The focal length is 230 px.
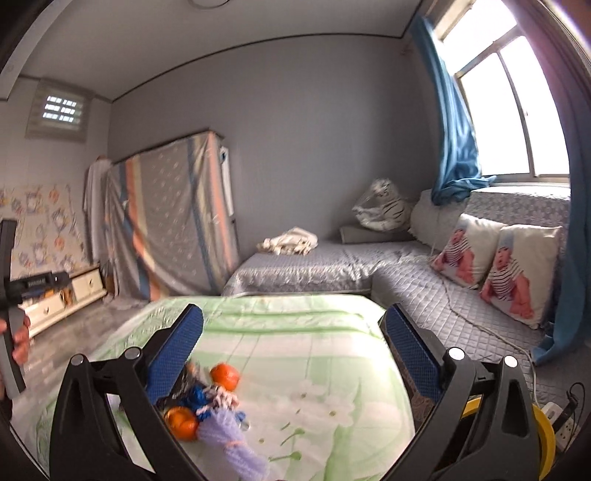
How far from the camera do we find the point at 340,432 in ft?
0.75

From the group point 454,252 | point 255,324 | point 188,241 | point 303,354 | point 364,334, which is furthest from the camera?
point 188,241

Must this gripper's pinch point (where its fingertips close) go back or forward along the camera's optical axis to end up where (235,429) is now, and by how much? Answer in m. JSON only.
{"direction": "forward", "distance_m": 0.088}

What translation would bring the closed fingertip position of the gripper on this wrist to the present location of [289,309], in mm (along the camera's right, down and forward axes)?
(-19, 164, 510)

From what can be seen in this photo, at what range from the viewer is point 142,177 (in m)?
1.93

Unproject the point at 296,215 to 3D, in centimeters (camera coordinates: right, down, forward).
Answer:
(1.0, -25.9, 238.9)

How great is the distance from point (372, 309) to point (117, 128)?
3.94 metres

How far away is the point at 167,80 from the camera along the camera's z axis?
7.246ft

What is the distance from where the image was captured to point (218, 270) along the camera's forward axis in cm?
200.5

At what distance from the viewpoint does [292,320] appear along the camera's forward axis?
578mm

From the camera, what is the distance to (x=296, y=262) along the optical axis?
162.4 cm

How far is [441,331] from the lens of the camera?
23.38 inches

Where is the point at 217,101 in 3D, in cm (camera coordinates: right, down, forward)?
(-92.1, -164.8, 221.2)

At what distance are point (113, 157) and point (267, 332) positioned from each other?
11.748 feet

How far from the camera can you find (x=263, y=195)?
2.39 meters

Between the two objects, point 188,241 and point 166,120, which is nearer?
point 188,241

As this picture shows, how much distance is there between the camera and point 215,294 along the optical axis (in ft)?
6.69

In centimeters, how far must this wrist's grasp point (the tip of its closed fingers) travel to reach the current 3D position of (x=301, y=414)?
27.4

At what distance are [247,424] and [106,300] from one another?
293.1 centimetres

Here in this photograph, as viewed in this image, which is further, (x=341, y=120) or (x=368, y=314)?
(x=341, y=120)

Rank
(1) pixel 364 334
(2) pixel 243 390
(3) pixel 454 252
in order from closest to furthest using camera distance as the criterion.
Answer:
(2) pixel 243 390, (1) pixel 364 334, (3) pixel 454 252

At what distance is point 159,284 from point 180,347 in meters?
2.47

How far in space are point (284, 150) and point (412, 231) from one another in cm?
155.5

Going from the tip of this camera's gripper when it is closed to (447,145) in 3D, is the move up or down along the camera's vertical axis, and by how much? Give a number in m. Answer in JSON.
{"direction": "up", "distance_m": 0.782}

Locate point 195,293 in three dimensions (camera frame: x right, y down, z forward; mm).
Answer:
(-994, 522, 2058)

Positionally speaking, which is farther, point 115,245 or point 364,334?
point 115,245

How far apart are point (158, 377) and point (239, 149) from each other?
254.9 centimetres
